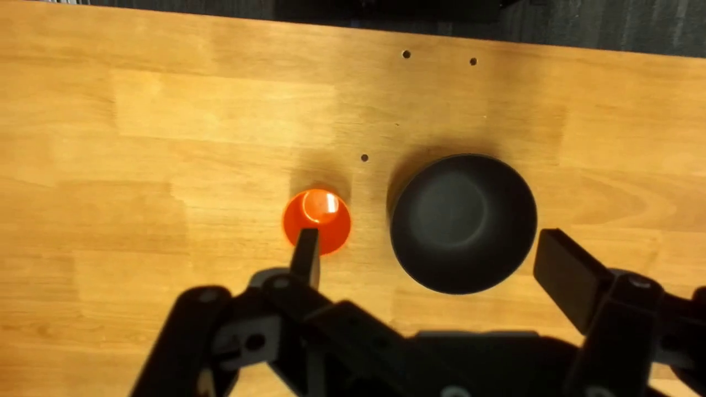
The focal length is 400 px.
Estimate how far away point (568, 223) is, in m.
0.54
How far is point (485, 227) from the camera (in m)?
0.53
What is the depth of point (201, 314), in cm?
9.9
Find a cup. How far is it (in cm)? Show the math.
Pixel: (322, 217)
Edges: (284, 209), (350, 230)
Apparent span = sqrt((350 - 284)^2 + (230 - 209)^2) = 69 px
Physical span ≈ 8.6 cm
Distance = focal length * physical span / apparent span = 400 * 8.6 / 69 = 49.9 cm
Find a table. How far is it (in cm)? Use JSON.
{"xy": [166, 138], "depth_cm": 50.2}
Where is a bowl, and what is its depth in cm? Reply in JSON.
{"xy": [463, 223], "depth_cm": 52.7}
